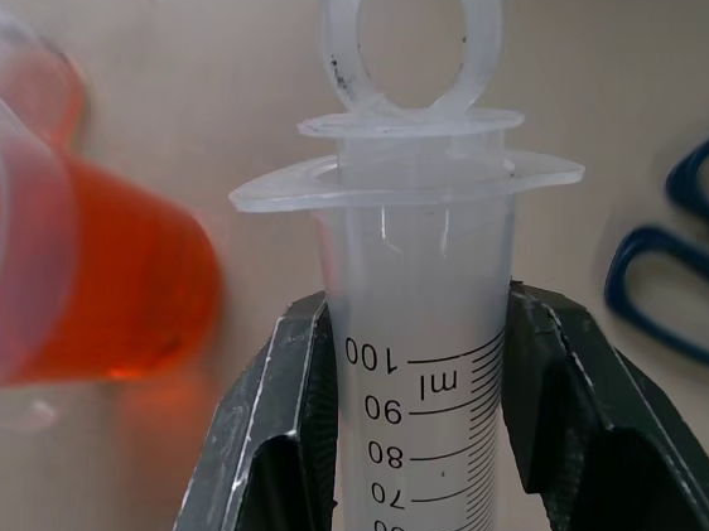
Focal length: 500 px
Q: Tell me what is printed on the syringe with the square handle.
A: The syringe's handle is actually a round ring, and its barrel is printed with a scale in ml.
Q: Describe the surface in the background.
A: It is a plain, pale beige or greyish surface with a slight sheen.
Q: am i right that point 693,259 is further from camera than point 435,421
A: yes
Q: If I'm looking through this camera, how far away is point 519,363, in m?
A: 0.083 metres
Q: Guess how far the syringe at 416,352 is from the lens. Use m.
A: 0.080 metres
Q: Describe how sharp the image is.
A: Fairly sharp in the centre, with a blurry background.
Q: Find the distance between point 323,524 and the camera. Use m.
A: 0.070 metres
